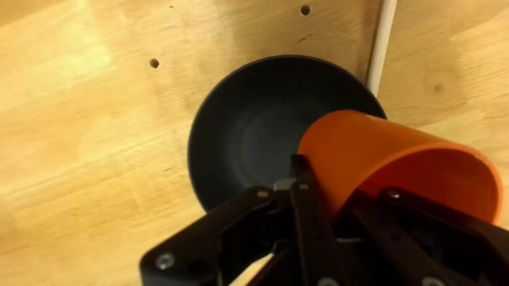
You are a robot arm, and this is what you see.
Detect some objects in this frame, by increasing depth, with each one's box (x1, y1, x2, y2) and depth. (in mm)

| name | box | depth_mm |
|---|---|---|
| wooden stick | [367, 0, 397, 97] | 271 |
| black bowl | [188, 55, 386, 211] | 293 |

